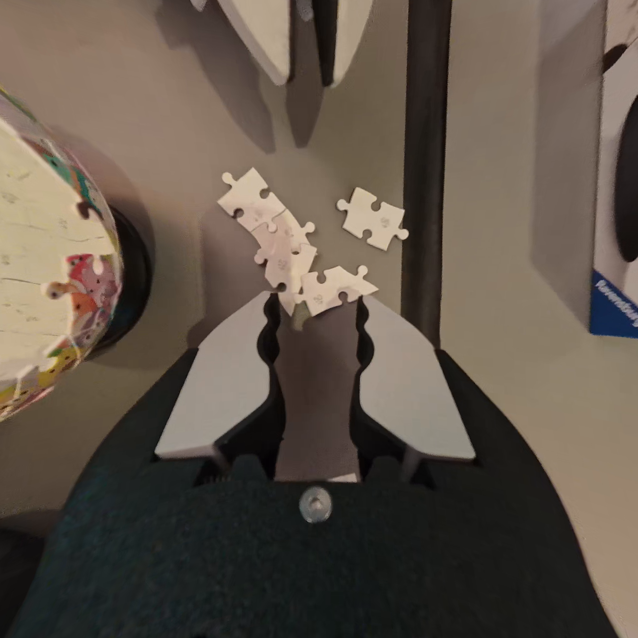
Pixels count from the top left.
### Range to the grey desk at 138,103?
5.9 inches.

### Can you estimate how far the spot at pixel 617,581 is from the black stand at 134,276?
13.2 inches.

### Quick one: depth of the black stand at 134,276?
5.9 inches.

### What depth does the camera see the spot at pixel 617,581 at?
6.3 inches.

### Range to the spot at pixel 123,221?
5.8 inches.

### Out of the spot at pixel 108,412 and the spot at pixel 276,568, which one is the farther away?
The spot at pixel 108,412.

